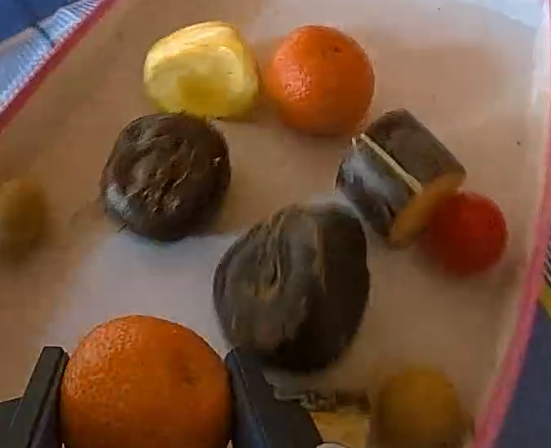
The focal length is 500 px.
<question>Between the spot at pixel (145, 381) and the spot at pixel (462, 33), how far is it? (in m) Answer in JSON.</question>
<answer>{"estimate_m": 0.208}</answer>
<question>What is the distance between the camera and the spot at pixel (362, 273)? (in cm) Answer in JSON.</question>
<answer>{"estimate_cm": 12.4}</answer>
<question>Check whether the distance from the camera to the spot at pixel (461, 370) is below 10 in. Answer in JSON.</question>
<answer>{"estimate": true}</answer>
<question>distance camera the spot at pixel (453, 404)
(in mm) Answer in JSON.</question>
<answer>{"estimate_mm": 123}</answer>
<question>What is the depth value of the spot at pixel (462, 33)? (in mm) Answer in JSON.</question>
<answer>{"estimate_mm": 216}</answer>
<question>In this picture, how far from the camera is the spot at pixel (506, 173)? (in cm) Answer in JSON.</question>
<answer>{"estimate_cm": 17.9}</answer>
